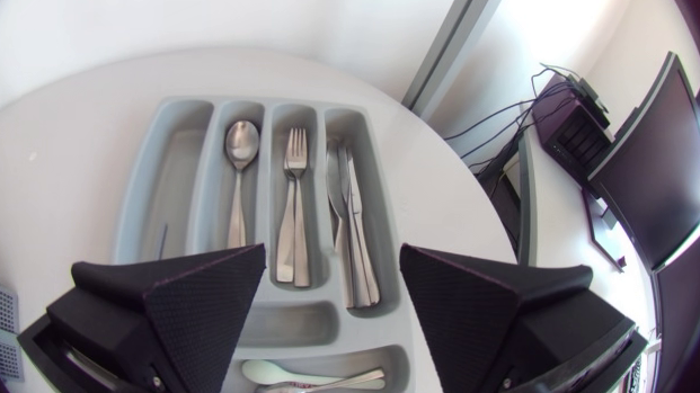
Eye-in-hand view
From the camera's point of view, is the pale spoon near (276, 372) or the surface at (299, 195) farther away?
The surface at (299, 195) is the more distant one.
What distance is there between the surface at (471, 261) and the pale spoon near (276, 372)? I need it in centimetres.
Estimated: 21cm.
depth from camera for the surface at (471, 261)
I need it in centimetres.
Roughly 7cm.
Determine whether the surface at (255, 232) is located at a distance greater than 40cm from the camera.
no
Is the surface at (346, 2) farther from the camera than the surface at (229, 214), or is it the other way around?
It's the surface at (346, 2).
